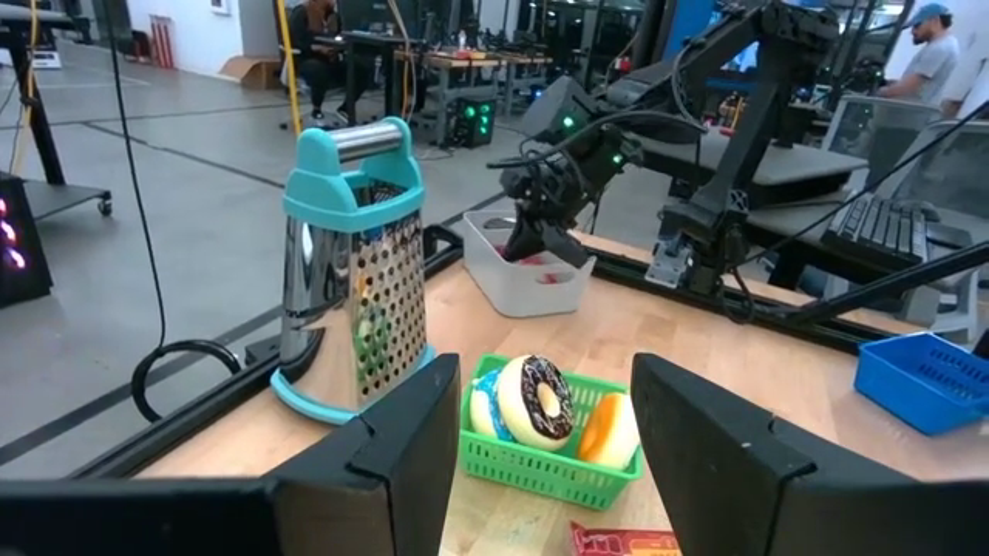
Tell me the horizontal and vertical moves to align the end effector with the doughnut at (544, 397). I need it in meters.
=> right 0.028 m / down 0.180 m
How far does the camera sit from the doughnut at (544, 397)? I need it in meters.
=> 0.423 m
